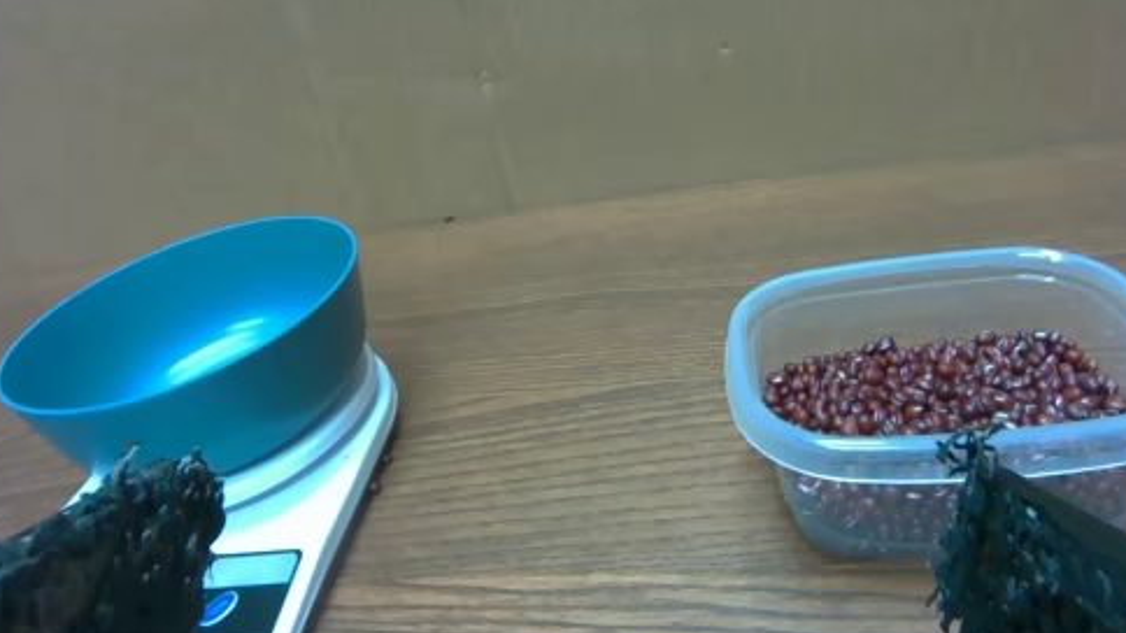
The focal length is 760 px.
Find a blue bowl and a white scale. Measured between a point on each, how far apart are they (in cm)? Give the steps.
Blue bowl: at (119, 357), depth ≈ 40.4 cm
White scale: at (296, 496), depth ≈ 34.3 cm
Gap in the image plane ≈ 13.0 cm
Depth gap = 40.4 − 34.3 = 6.1 cm
Straight-line distance = √(gap in the image plane² + depth gap²) = √(13.0² + 6.1²) = 14.4 cm
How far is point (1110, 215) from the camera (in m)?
0.469
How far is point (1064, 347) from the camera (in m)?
0.309
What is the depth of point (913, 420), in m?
0.290
